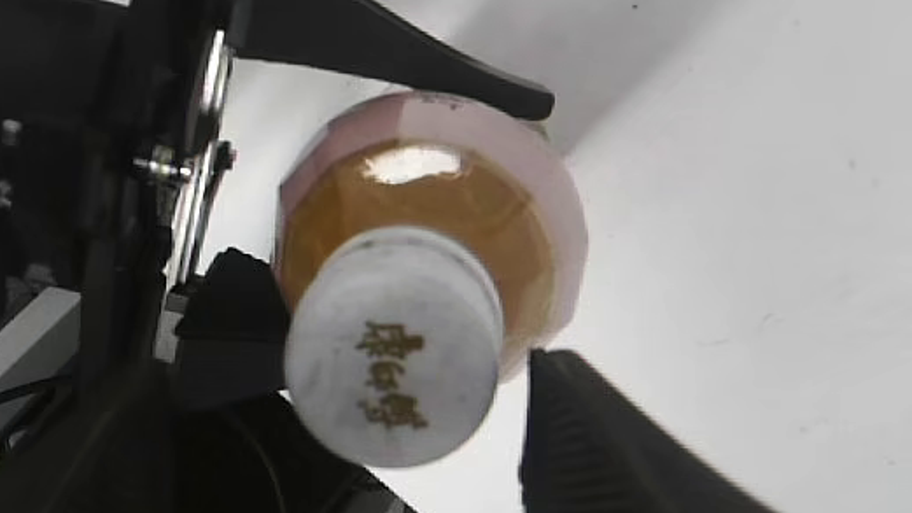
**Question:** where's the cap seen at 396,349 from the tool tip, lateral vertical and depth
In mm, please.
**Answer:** 6 to the right, 17 up, 10 back

